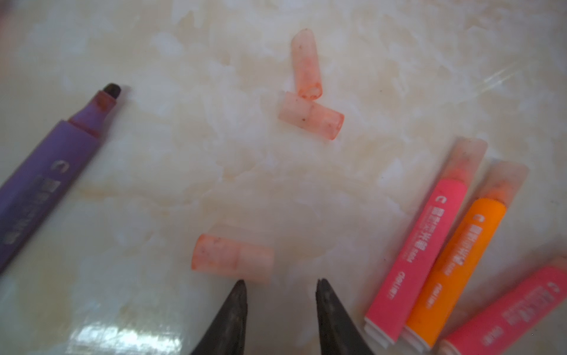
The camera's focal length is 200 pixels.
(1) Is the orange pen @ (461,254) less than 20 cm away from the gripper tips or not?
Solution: yes
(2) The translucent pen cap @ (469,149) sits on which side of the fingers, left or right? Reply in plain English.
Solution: Relative to my fingers, the translucent pen cap @ (469,149) is on my right.
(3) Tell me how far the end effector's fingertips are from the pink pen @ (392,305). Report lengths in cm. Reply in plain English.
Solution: The straight-line distance between the gripper tips and the pink pen @ (392,305) is 5.9 cm.
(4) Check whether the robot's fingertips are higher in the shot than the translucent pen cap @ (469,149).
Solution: No.
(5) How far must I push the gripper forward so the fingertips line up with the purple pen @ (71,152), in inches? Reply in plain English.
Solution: Only counting the approach direction, the purple pen @ (71,152) is forward of the fingertip plane by 0.9 in.
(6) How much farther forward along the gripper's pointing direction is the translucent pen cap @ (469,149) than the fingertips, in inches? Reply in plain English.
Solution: Depth-wise, along the approach, the translucent pen cap @ (469,149) lies in front of the fingers by 2.4 in.
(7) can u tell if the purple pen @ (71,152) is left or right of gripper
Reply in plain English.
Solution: To reach the purple pen @ (71,152), the hand has to go left.
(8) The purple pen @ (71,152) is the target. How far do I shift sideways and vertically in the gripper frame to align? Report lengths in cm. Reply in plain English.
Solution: To line the gripper up with the purple pen @ (71,152) in its own frame, it should move 9.1 cm left and 5.8 cm up.
